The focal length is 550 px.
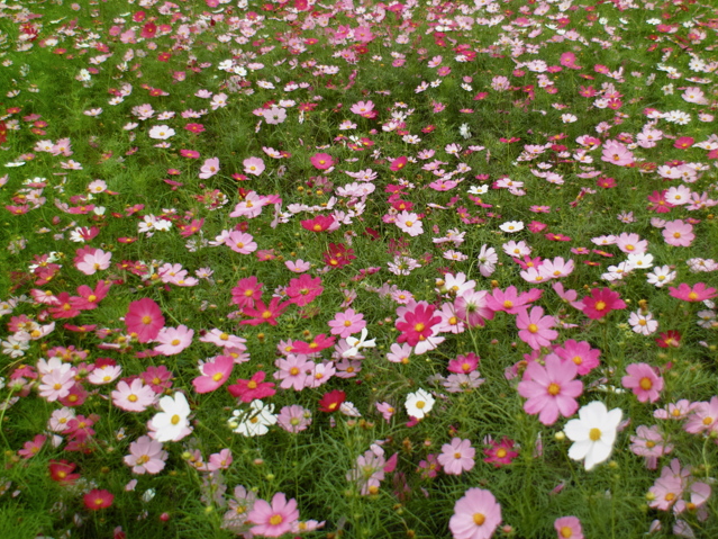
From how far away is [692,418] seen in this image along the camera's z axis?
116cm

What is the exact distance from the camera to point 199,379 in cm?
117

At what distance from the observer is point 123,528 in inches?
46.5

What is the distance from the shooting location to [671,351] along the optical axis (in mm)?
1339

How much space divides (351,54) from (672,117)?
1659mm

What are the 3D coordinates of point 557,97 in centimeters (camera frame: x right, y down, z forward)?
(105, -91, 280)

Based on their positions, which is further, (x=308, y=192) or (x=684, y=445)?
(x=308, y=192)

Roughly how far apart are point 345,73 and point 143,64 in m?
1.23

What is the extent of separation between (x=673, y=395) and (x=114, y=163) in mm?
2154

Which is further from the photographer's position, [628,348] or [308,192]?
[308,192]

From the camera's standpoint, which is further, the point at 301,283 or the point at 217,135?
the point at 217,135

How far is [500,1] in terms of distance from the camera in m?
3.97

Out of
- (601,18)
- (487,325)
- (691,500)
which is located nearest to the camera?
(691,500)

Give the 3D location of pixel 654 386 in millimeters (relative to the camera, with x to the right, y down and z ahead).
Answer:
(566, 222, 1039)

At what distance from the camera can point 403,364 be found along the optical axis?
4.82 feet

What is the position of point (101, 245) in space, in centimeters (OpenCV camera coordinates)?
(-88, -9, 195)

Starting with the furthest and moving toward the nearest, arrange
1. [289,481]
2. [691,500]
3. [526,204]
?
1. [526,204]
2. [289,481]
3. [691,500]

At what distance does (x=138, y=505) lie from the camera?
48.4 inches

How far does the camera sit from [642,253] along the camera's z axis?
1.62 metres

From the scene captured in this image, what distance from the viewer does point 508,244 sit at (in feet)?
5.55

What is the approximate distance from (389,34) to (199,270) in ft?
7.64

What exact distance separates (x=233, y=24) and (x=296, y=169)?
5.65 feet

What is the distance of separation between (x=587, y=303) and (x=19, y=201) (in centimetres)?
196
